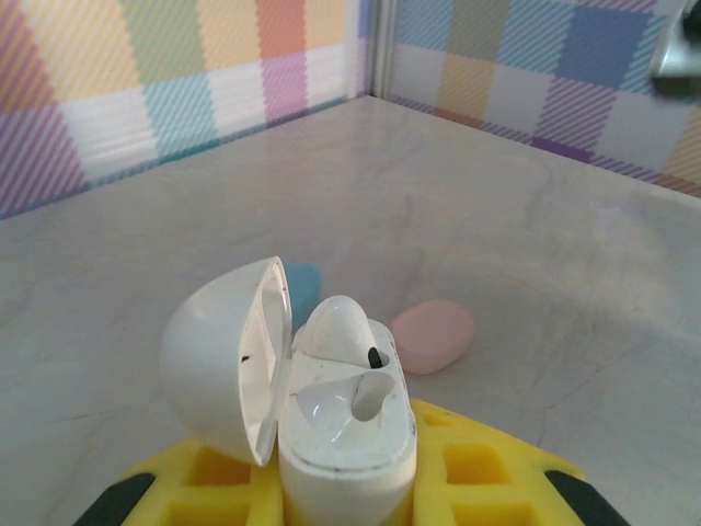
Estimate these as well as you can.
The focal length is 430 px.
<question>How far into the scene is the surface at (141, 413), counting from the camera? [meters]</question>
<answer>about 0.249 m</answer>
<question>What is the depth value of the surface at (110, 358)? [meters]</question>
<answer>about 0.279 m</answer>
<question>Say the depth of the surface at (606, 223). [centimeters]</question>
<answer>about 43.9 cm</answer>
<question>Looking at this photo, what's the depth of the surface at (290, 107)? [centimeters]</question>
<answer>about 66.4 cm</answer>
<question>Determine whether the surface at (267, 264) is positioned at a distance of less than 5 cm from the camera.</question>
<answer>no</answer>
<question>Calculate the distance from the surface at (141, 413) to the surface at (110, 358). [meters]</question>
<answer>about 0.052 m</answer>
